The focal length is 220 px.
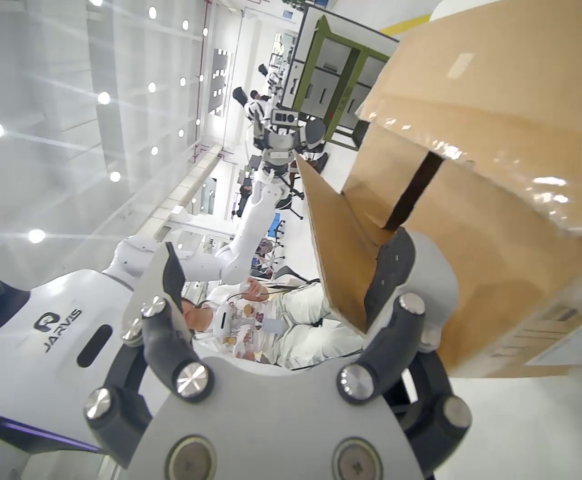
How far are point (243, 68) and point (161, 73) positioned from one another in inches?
82.14

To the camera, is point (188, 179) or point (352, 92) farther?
point (188, 179)

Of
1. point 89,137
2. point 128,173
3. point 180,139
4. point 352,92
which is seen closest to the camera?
point 352,92

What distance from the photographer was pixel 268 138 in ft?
1.480

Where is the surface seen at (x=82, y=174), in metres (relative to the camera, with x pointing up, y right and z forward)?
(1.094, -3.720, 3.901)

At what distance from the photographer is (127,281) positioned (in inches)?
18.96

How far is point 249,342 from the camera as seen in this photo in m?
1.063

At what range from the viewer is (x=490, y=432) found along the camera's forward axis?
0.206 m

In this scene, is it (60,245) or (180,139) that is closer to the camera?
(60,245)

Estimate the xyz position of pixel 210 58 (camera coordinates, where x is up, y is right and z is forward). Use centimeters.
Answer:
(482.8, -195.9, 577.2)

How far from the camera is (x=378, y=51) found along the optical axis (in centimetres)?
146.8

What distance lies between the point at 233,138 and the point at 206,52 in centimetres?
237.5

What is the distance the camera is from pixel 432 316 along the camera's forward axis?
74 millimetres

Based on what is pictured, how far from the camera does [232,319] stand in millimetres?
1099

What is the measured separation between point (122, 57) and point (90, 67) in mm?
753

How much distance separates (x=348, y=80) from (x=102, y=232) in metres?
5.489

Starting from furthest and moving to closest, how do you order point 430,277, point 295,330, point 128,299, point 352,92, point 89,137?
point 89,137 > point 352,92 > point 295,330 > point 128,299 > point 430,277

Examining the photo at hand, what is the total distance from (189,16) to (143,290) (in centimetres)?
769.0

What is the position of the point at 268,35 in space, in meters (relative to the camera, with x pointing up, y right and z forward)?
(4.995, -0.296, 5.191)

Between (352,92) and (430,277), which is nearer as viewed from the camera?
(430,277)

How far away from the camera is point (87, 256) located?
436.0 centimetres

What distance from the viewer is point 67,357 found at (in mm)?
294

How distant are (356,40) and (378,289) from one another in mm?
1993
